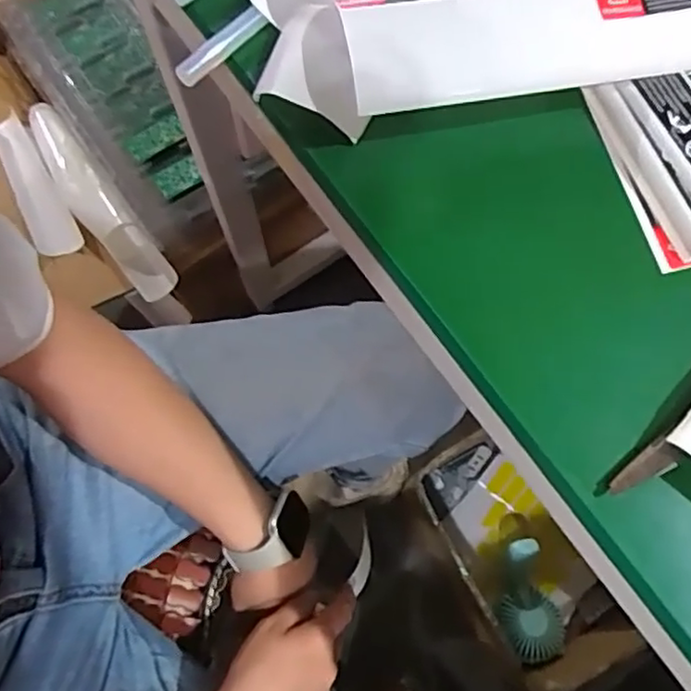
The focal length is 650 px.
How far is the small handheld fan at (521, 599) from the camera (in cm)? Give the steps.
Endpoints: (508, 545), (545, 662)
Physical size ≈ 18.2 cm
Size in the image = √((545 − 508)² + (662 − 545)²) = 123 px
Distance from the camera = focal length × physical size ÷ size in the image = 650 × 18.2 ÷ 123 = 96.2 cm
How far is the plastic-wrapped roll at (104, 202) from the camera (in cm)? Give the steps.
Endpoints: (29, 109), (171, 291)
Physical size ≈ 31.8 cm
Size in the image = √((171 − 29)² + (291 − 109)²) = 231 px
Distance from the camera = focal length × physical size ÷ size in the image = 650 × 31.8 ÷ 231 = 89.5 cm
